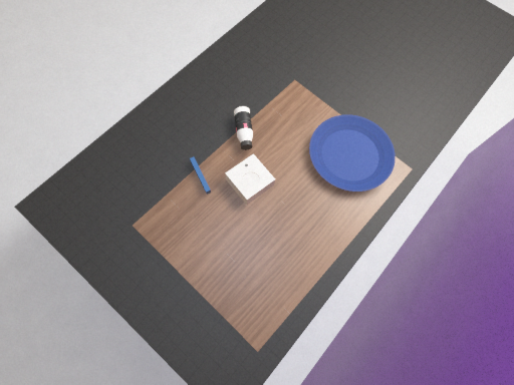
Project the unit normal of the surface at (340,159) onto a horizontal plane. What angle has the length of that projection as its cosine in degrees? 90°
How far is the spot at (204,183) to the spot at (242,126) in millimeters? 180 millimetres
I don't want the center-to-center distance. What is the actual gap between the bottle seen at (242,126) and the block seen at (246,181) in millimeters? 29 millimetres
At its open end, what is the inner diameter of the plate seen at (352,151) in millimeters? 220 millimetres
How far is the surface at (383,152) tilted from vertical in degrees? 63°
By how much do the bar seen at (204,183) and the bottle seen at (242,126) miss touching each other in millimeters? 119 millimetres
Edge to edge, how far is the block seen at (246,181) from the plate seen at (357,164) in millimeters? 111 millimetres
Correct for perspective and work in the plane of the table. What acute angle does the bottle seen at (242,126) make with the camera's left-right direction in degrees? 83°
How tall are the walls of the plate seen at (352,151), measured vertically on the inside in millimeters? 18 millimetres
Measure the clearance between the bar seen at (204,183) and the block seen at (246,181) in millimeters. 49 millimetres
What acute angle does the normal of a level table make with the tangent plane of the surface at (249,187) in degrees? 81°
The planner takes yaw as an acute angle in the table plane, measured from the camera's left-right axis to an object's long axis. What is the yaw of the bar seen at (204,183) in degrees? 63°
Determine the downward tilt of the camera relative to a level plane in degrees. 68°
